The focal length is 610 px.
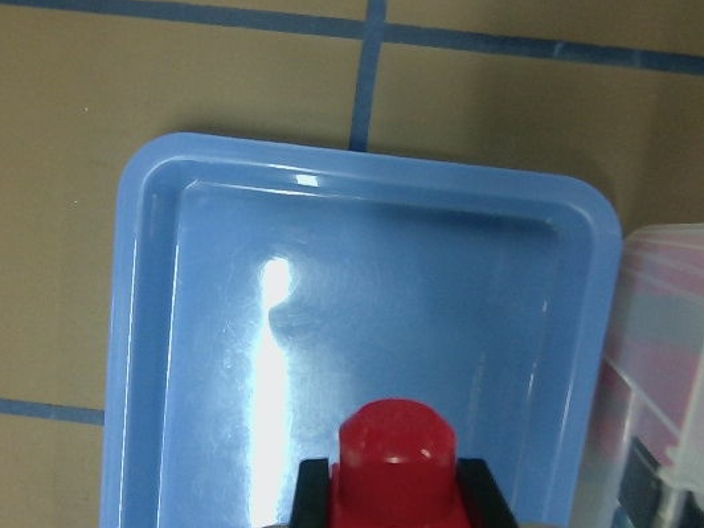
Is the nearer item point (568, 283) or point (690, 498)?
point (690, 498)

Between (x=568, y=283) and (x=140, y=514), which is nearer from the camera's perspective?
(x=568, y=283)

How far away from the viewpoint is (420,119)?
1.107ft

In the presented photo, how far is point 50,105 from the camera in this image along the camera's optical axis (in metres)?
0.342

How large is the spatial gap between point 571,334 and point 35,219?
307 mm

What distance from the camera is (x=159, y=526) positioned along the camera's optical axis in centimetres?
37.5

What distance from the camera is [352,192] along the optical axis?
1.109 ft

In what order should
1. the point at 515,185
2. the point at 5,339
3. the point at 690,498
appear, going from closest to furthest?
the point at 690,498, the point at 515,185, the point at 5,339

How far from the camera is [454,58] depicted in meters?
0.332

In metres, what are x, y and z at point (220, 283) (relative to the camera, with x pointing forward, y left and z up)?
(0.354, 0.076, -0.011)

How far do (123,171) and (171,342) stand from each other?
10.4 cm

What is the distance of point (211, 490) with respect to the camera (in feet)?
1.220

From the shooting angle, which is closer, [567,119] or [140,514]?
[567,119]

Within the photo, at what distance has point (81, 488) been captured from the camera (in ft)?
1.229

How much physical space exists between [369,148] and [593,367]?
167 millimetres

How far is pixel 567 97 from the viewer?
0.333 m

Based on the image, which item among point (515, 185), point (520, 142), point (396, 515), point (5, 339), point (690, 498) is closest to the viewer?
point (396, 515)

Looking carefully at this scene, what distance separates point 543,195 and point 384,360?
128mm

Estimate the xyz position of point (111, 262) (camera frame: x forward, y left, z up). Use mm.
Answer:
(353, 139, 1)

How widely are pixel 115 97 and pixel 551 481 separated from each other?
12.62 inches

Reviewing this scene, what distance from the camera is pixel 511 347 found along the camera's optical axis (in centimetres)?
35.3

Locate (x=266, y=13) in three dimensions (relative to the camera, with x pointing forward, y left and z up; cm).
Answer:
(33.2, 4.6, 13.4)

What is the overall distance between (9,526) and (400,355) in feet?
0.884
